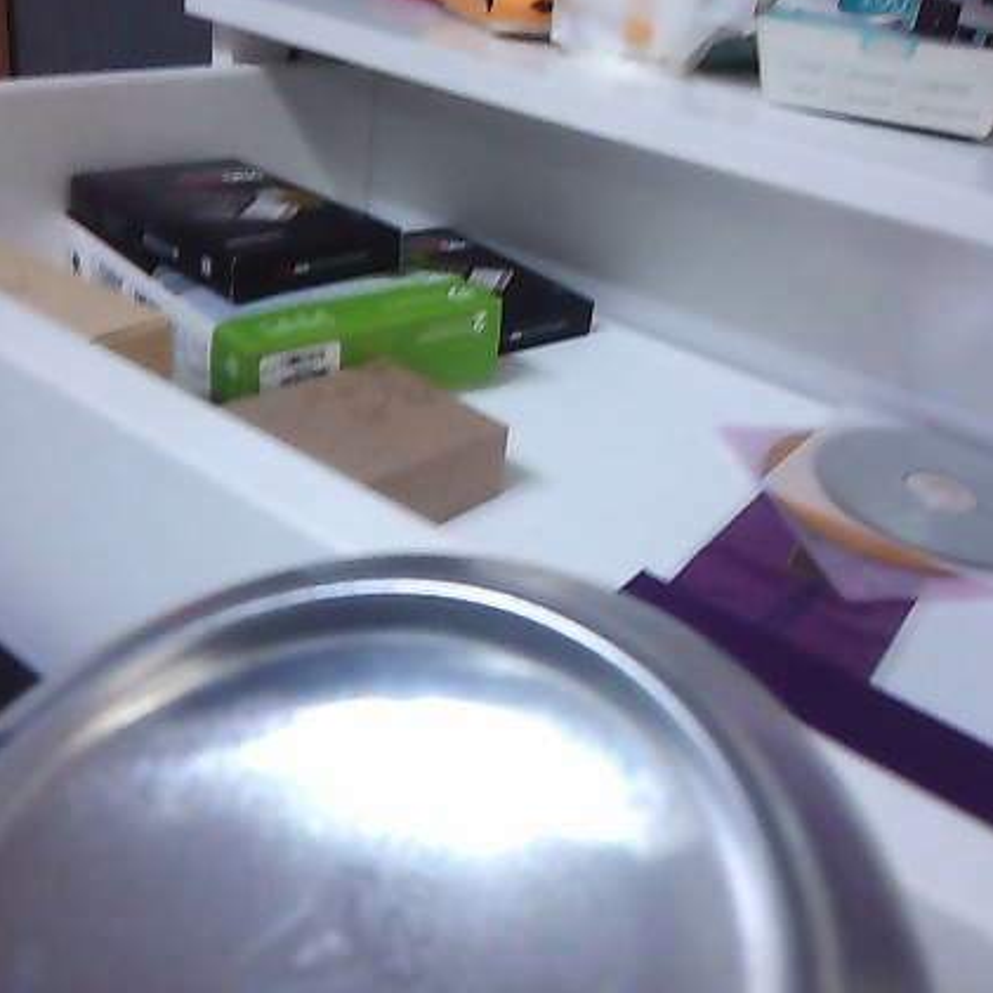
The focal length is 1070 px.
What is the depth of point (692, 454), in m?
0.516
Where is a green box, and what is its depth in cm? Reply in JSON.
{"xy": [432, 321], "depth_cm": 50.5}
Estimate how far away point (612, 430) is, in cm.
52.8
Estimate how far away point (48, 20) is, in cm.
121.5
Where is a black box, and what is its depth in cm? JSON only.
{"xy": [237, 227], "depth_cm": 49.9}
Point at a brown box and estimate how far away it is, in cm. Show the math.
Location: (373, 421)
Edges: (303, 382), (498, 487)
Span in pixels = √((498 − 303)² + (487 − 382)²) = 221 px
Real span ≈ 9.4 cm
Distance = focal length × real span ÷ span in pixels = 1070 × 9.4 ÷ 221 = 45.5 cm
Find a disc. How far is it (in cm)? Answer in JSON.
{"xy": [939, 496], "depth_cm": 50.1}
